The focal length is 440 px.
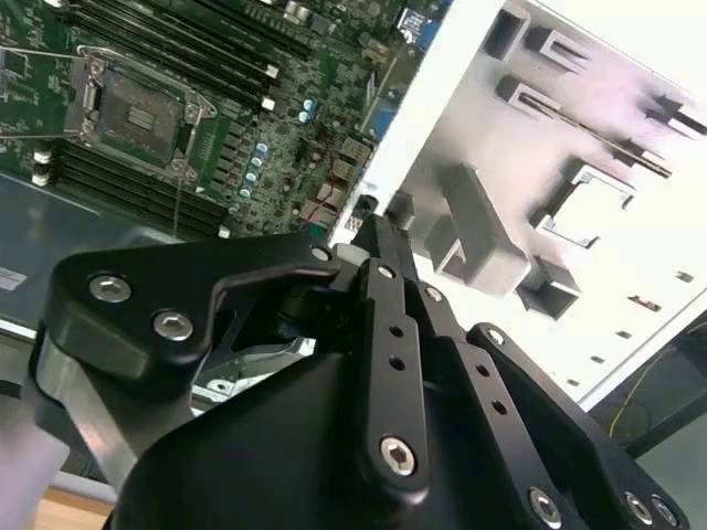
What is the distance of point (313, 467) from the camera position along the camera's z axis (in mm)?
64

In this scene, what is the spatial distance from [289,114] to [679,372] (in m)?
1.805

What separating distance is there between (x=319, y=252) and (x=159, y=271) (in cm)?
4.3

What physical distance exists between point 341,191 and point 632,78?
0.746ft

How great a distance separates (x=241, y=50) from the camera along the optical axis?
0.992ft

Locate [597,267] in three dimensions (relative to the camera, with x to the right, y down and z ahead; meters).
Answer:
(0.229, 0.005, 0.406)

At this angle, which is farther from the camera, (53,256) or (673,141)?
(673,141)

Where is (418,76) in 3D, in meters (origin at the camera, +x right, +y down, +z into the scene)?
(0.026, -0.072, 0.168)

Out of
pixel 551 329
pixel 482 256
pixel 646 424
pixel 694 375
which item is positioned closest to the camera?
pixel 482 256

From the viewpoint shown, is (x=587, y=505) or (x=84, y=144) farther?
(x=84, y=144)

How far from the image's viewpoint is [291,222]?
374 mm

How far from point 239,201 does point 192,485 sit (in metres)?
0.330

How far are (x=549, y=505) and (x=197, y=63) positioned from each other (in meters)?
0.332

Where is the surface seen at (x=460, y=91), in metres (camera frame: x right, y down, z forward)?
(0.081, -0.128, 0.324)

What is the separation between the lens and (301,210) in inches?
13.21

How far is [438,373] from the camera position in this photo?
0.326 ft

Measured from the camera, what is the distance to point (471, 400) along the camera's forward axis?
0.084 metres

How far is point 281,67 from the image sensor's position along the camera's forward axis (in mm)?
307

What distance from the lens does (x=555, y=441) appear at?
0.096 m

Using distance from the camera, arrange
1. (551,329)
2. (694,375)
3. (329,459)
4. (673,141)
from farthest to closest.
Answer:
(694,375) > (551,329) > (673,141) > (329,459)

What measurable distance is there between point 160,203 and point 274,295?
1.002 feet

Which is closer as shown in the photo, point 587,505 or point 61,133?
point 587,505

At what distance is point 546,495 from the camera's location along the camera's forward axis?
0.068m
